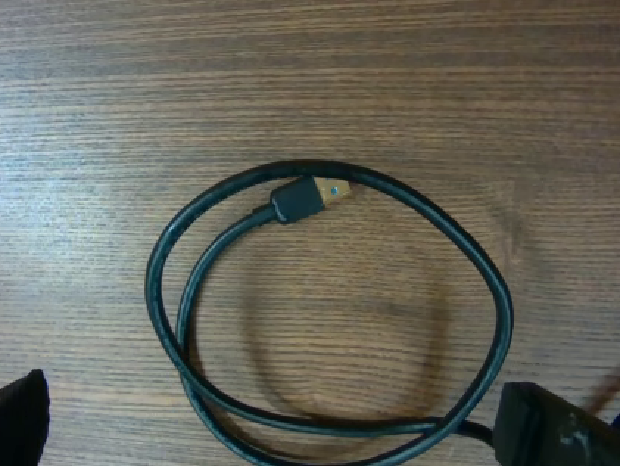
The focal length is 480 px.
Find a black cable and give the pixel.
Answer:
(174, 261)

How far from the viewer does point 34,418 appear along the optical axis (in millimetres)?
87

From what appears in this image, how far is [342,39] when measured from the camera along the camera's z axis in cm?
19.5

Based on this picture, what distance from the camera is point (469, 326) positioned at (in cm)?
19.8

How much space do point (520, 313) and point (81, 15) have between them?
0.736 ft

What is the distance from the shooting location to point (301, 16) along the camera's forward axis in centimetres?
19.5

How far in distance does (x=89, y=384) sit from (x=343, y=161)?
15.2 cm

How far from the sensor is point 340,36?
195mm

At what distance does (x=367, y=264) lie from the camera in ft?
0.654

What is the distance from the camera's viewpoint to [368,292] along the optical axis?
7.88 inches

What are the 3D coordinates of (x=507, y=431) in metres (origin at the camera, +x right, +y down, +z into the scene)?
(0.040, 0.040, 0.099)

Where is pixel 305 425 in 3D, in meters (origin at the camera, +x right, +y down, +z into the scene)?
(-0.002, 0.081, 0.201)

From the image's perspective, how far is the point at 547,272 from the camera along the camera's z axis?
0.638 feet

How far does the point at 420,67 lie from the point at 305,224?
0.078 m

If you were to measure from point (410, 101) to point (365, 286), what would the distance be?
0.254ft
